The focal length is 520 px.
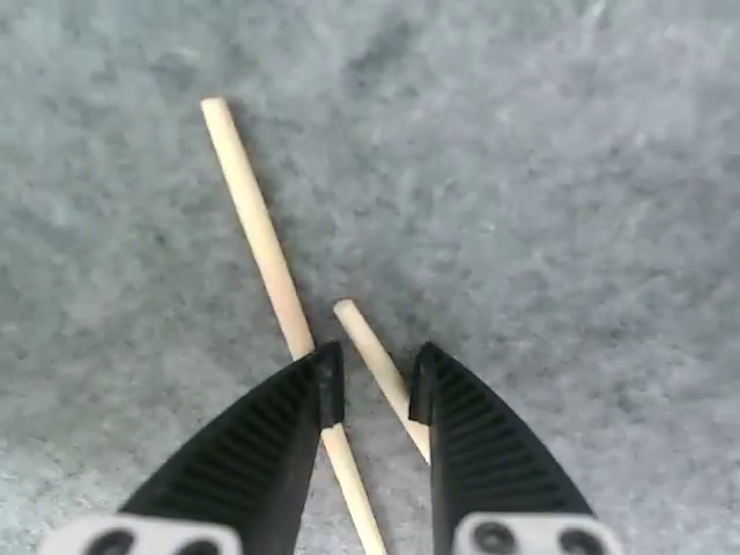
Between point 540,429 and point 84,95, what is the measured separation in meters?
0.124

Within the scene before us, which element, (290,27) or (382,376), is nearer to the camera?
(290,27)

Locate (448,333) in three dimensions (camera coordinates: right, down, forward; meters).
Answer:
(0.015, 0.013, 0.119)

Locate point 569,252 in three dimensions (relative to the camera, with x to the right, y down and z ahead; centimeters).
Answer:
(3.9, -0.5, 10.9)

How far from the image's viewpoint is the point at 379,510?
0.144 m

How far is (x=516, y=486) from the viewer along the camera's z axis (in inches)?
3.35

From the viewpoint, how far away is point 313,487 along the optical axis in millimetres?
142

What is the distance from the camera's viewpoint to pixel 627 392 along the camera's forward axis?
123 mm

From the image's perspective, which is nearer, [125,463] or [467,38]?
[467,38]

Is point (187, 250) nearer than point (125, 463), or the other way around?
point (187, 250)

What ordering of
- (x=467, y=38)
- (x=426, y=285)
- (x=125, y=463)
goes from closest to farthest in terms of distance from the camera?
(x=467, y=38) → (x=426, y=285) → (x=125, y=463)

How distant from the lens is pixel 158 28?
0.308 feet

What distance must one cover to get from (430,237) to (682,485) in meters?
0.094

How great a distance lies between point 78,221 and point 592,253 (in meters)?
0.108

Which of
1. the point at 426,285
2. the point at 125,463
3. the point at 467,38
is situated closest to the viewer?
the point at 467,38

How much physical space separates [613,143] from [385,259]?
1.95 inches

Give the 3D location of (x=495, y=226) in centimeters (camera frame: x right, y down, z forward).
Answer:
(2.3, -1.1, 10.7)

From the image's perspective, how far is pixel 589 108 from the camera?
9.7 centimetres

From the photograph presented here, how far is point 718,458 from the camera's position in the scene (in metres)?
0.130

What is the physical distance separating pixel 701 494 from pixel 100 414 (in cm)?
15.6

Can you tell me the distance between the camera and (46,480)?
146 mm

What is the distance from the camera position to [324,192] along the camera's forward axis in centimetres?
10.6

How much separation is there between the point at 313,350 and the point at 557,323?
55mm
